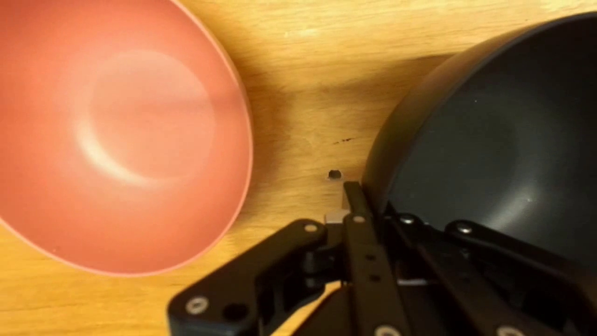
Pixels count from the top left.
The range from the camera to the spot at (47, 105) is 22.7 centimeters.
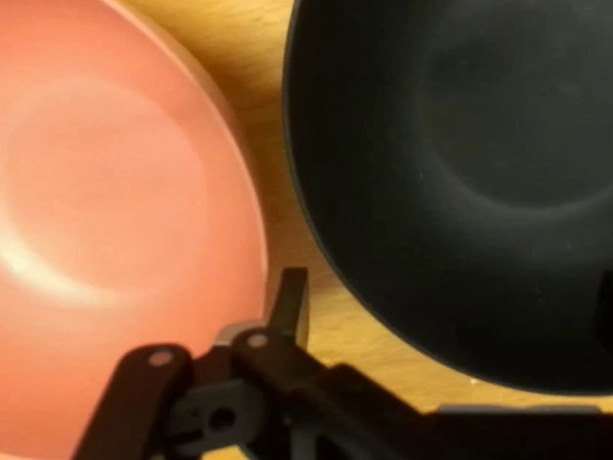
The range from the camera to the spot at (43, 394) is 23.6 centimeters.
